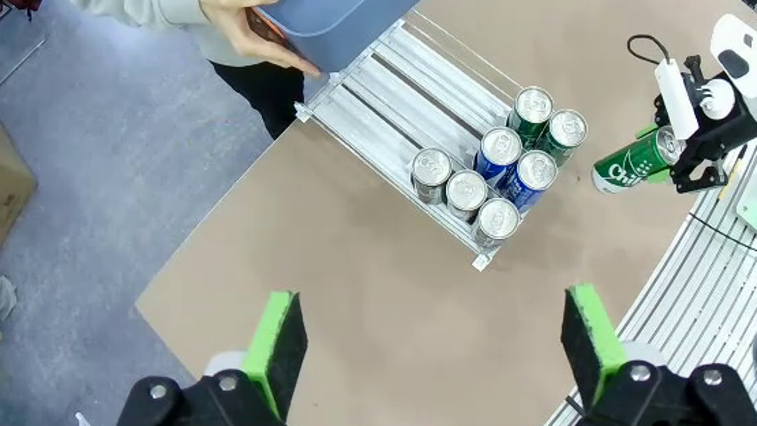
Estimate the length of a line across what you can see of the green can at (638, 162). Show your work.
Physical size ≈ 4.4 cm
Endpoints: (629, 145), (646, 177)
Apparent size = √((646 - 629)² + (177 - 145)²) = 36 px
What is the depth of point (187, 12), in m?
0.50
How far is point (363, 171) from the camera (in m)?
0.75
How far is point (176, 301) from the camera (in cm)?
67.2
